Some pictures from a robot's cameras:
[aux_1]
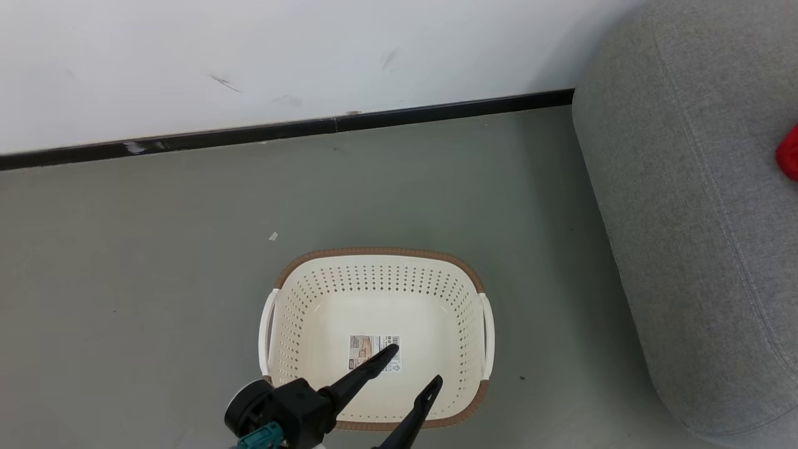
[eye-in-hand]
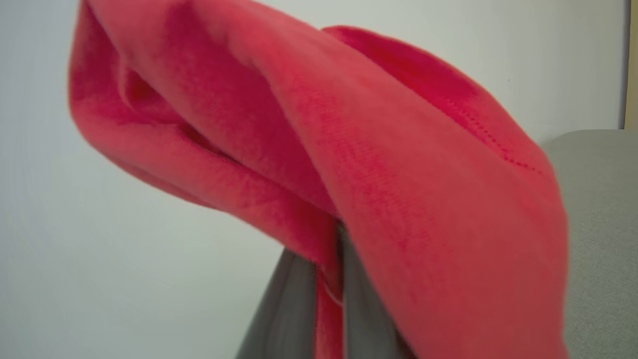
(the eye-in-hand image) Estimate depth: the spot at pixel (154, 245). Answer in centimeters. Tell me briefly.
The range from the camera to the spot at pixel (154, 245) is 37.9 centimeters.
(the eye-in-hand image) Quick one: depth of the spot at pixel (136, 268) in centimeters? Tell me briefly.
Measured from the camera, the spot at pixel (136, 268) is 37.9 centimeters away.
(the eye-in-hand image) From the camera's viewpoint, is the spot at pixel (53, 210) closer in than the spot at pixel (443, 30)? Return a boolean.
true
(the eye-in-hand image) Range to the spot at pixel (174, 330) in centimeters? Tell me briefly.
The spot at pixel (174, 330) appears at a camera distance of 44.3 centimeters.
